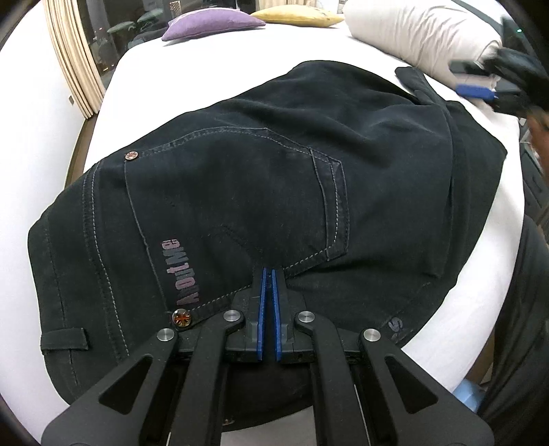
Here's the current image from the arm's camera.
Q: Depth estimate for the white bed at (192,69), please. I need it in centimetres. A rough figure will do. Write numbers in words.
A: thirty centimetres
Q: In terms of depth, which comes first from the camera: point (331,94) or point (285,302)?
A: point (285,302)
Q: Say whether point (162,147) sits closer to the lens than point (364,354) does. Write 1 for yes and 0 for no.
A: 0
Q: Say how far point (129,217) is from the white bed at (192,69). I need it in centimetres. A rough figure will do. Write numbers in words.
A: thirty-six centimetres
